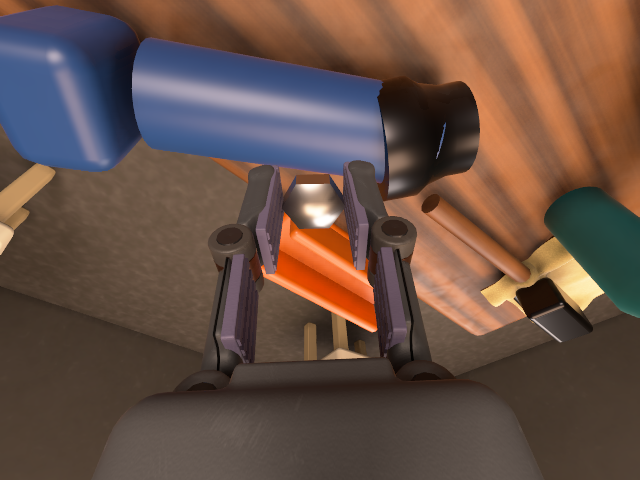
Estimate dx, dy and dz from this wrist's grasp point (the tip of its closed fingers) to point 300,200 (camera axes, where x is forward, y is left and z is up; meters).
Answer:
(0.002, 0.006, 0.002)

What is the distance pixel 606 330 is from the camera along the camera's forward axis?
1.979m

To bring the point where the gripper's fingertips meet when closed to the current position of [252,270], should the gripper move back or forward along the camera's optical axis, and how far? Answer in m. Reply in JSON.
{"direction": "back", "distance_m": 0.028}

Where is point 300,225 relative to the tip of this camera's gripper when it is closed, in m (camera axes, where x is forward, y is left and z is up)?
(0.014, 0.006, -0.008)

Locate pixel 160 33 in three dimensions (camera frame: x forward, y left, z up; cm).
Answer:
(25.0, 12.8, 16.6)

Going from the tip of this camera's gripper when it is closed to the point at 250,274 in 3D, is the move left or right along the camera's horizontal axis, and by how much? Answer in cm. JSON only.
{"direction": "left", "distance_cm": 2.0}

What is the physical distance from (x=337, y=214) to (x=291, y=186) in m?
0.025

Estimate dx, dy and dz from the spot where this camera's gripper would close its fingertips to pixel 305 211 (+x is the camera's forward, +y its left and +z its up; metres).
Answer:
(0.005, 0.004, -0.002)

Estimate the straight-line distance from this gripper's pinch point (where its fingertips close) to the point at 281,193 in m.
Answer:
0.019

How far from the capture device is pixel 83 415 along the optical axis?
154.2 cm

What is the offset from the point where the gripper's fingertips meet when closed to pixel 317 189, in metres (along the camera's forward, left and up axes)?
(0.001, -0.002, 0.007)

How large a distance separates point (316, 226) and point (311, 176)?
2.4cm

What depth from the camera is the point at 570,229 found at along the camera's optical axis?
0.351m

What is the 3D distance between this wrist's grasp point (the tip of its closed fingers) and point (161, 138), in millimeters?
159

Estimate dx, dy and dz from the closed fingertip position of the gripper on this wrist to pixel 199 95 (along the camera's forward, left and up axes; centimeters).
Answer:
(7.6, 7.9, 8.3)

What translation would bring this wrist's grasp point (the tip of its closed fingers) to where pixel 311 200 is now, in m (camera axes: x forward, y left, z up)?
(0.001, 0.001, 0.002)

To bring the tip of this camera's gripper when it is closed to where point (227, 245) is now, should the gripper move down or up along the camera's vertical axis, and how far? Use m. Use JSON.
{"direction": "down", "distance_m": 0.017}

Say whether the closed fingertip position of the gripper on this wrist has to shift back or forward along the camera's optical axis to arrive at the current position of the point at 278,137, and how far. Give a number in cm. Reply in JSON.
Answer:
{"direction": "forward", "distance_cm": 9.2}

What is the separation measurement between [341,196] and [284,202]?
2.7cm

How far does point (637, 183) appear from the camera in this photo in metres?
0.365
